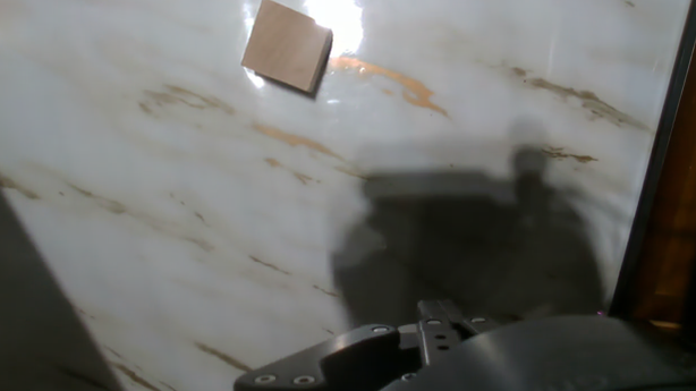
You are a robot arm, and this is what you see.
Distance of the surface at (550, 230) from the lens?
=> Roughly 43.0 cm from the viewpoint.
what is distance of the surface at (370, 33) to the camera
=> Estimated at 39.7 cm.
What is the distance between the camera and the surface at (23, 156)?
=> 41.5 cm or so.
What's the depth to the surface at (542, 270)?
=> Looks like 43.7 cm.
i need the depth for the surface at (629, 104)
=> Looks like 40.8 cm.
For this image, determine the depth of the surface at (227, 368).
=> Somewhere near 45.3 cm.
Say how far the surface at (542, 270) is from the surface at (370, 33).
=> Approximately 24.4 cm.
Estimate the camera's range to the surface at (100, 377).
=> The depth is 45.5 cm.
